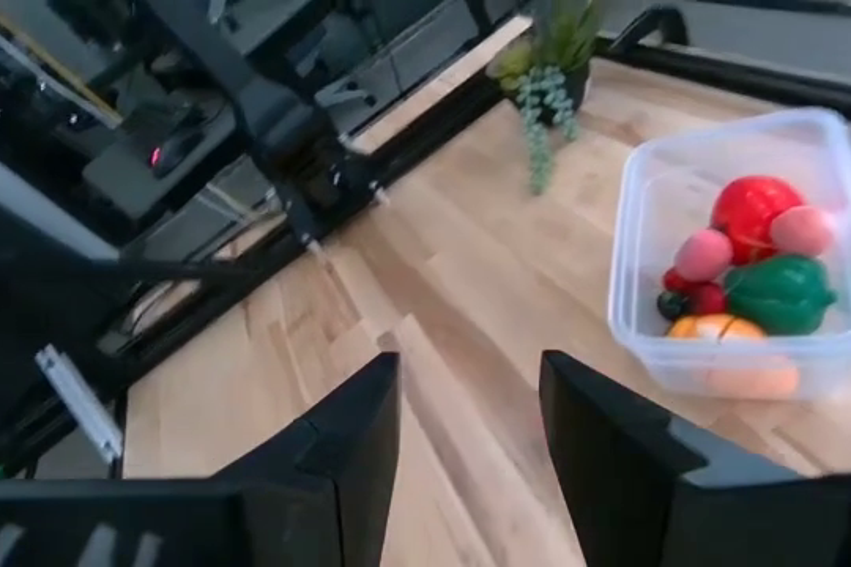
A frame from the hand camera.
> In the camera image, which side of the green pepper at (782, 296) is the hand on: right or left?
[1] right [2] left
[2]
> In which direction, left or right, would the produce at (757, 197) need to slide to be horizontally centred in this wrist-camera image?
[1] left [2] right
[1]
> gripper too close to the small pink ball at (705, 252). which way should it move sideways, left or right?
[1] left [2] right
[1]
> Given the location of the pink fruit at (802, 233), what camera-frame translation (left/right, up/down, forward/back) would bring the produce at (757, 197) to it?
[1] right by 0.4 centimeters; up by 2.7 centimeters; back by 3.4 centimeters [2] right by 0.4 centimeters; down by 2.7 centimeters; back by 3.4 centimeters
[2]
